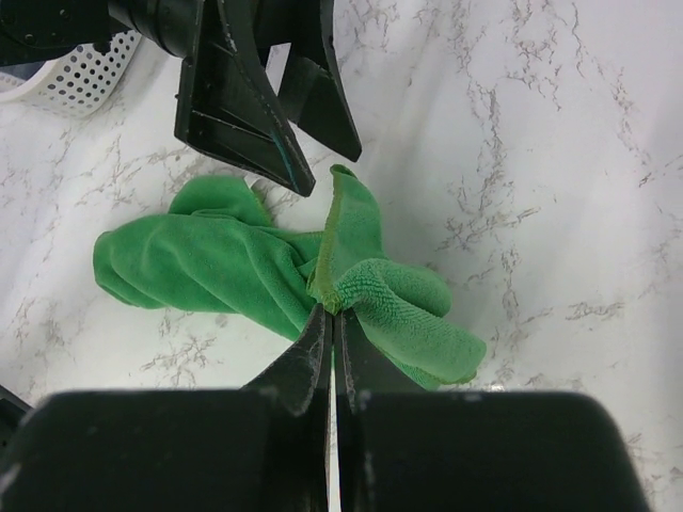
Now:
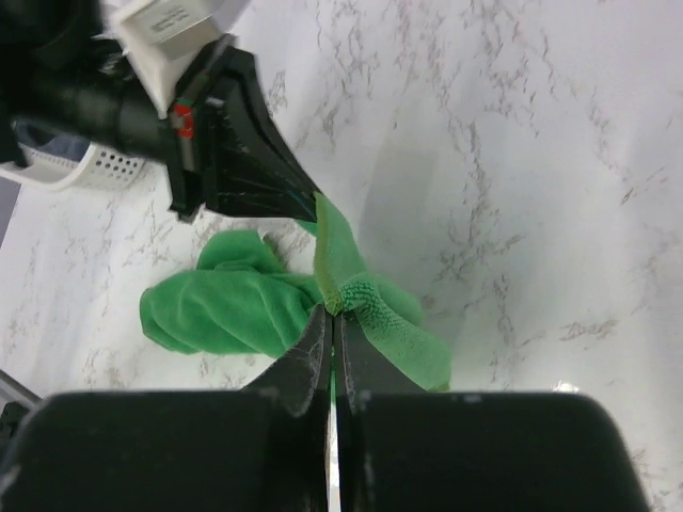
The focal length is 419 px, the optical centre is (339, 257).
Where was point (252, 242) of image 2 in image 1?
[237, 191]
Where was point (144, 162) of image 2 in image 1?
[114, 90]
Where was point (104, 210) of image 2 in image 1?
[56, 140]
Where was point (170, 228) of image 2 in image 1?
[138, 168]
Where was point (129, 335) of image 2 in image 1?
[75, 284]
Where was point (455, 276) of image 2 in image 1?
[461, 246]
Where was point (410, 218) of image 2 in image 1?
[418, 181]
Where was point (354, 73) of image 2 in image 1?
[370, 22]
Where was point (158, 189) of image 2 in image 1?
[127, 123]
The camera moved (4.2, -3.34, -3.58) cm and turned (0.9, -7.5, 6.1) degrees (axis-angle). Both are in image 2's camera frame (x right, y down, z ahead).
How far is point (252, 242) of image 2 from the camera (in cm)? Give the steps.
Match in image 1: (237, 191)
Lens distortion: small
Corrected for the turn = (237, 191) rotated by (-0.9, 7.5, -6.1) degrees = (288, 207)
Disparity in x = 288 - 252 = 36 px
Pixels from centre = 288 - 339 = -51 px
Depth = (focal length · move right - pixels from centre · move ahead) / disparity = (419 · 4.2 - (-51) · (-3.58)) / 36 = (1759.8 - 182.58) / 36 = 1577.22 / 36 = 43.8 cm
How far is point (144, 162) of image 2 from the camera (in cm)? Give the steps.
Match in image 1: (114, 90)
Lens distortion: small
Corrected for the turn = (114, 90) rotated by (-0.9, 7.5, -6.1) degrees = (167, 128)
Disparity in y = 128 - 162 = -34 px
Pixels from centre = 128 - 257 = -129 px
Depth = (focal length · move down - pixels from centre · move ahead) / disparity = (419 · (-3.34) - (-129) · (-3.58)) / (-34) = (-1399.46 - 461.82) / (-34) = -1861.28 / (-34) = 54.7 cm
